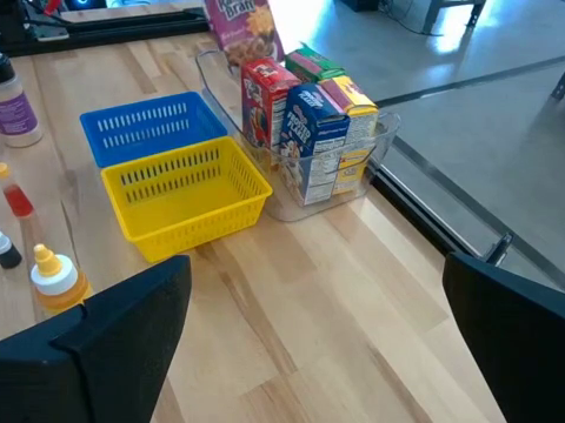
In terms of distance from the camera, does pixel x=256, y=336 exceed pixel x=510, y=295?
[A] Yes
[B] No
A

For this photo, is pixel x=147, y=195 or pixel x=179, y=274 closer to the camera?
[A] pixel x=147, y=195
[B] pixel x=179, y=274
B

which of pixel x=378, y=100 and pixel x=491, y=227 does the camera see from farther away
[A] pixel x=491, y=227
[B] pixel x=378, y=100
B

What is the depth value of pixel x=267, y=114?
[A] 83.4 centimetres
[B] 44.6 centimetres
[C] 292.2 centimetres
[D] 156.1 centimetres
B

